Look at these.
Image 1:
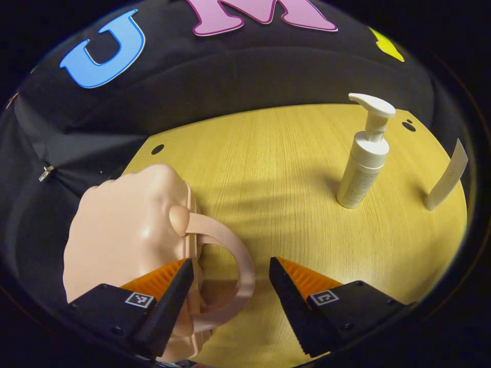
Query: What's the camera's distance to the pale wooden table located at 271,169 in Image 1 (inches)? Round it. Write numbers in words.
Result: Thirteen inches
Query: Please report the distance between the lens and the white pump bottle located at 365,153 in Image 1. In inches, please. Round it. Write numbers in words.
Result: Six inches
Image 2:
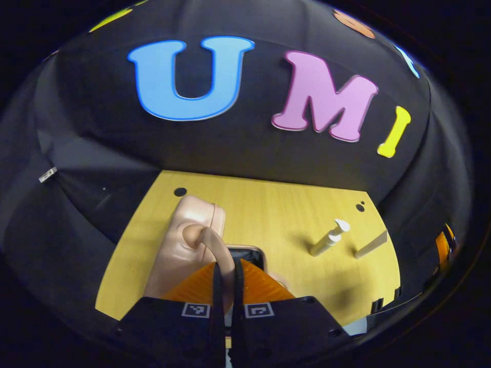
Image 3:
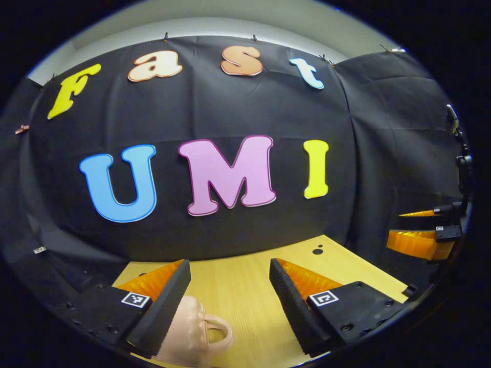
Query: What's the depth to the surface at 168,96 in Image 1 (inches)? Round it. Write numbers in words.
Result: Sixteen inches
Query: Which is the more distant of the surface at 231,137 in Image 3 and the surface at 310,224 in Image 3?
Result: The surface at 310,224 in Image 3
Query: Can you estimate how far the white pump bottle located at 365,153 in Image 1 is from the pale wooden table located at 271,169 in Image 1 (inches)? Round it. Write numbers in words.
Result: Eight inches
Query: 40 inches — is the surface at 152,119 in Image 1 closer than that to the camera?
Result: Yes
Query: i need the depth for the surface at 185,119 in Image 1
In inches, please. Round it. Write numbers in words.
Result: Twenty-one inches
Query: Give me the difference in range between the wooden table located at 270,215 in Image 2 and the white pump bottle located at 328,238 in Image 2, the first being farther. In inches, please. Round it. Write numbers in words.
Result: Eight inches
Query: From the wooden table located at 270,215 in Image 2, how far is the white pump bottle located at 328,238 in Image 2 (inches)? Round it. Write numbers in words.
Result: Ten inches
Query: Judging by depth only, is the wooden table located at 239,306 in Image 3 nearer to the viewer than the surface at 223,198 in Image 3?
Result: Yes
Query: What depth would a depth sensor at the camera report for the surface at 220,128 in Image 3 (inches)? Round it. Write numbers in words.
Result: Twenty-four inches
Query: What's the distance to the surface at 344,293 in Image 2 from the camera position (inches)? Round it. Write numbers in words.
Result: Fourteen inches
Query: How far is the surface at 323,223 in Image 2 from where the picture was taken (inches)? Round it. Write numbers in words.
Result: Twenty-four inches
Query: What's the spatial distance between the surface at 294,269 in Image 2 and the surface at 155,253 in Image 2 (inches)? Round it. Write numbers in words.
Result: Eighteen inches
